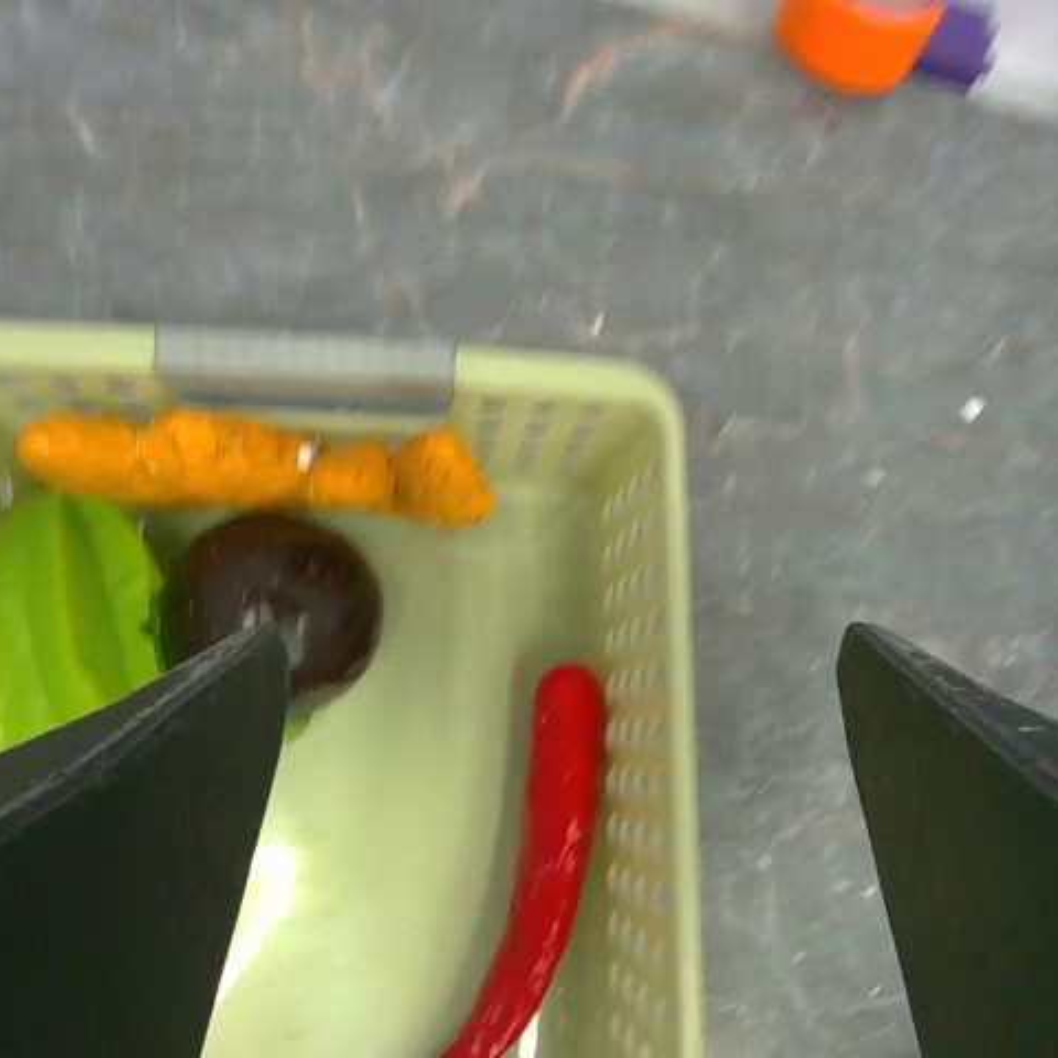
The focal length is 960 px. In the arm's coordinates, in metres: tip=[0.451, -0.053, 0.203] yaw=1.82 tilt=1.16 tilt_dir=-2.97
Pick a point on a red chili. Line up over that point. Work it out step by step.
Red chili: at (569, 695)
Spot straight below the gripper: (472, 730)
Error right in the picture ≈ 0.029 m
Error up in the picture ≈ 0.009 m
Picture right, in the arm's axes = (cos(yaw), sin(yaw)) = (cos(1.82), sin(1.82)) = (-0.247, 0.969)
Picture up, in the arm's axes = (-sin(yaw), cos(yaw)) = (-0.969, -0.247)
Move = error right * picture right + error up * picture up = 0.029 * (-0.247, 0.969) + 0.009 * (-0.969, -0.247) = (-0.016, 0.026) m
New position = tip + move = (0.451, -0.053) + (-0.016, 0.026) = (0.435, -0.027) m
Distance to move = sqrt((-0.016)^2 + 0.026^2) = 0.031 m
Lined up before moving (within 0.02 m)? 0.031 >= 0.02, so no
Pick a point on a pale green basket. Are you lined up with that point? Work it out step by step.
Pale green basket: at (536, 589)
Spot straight below the gripper: (472, 730)
Error right in the picture ≈ 0.022 m
Error up in the picture ≈ 0.048 m
Picture right, in the arm's axes = (cos(yaw), sin(yaw)) = (cos(1.82), sin(1.82)) = (-0.247, 0.969)
Picture up, in the arm's axes = (-sin(yaw), cos(yaw)) = (-0.969, -0.247)
Move = error right * picture right + error up * picture up = 0.022 * (-0.247, 0.969) + 0.048 * (-0.969, -0.247) = (-0.052, 0.009) m
New position = tip + move = (0.451, -0.053) + (-0.052, 0.009) = (0.399, -0.044) m
Distance to move = sqrt((-0.052)^2 + 0.009^2) = 0.053 m
Lined up (within 0.02 m)? 0.053 >= 0.02, so no
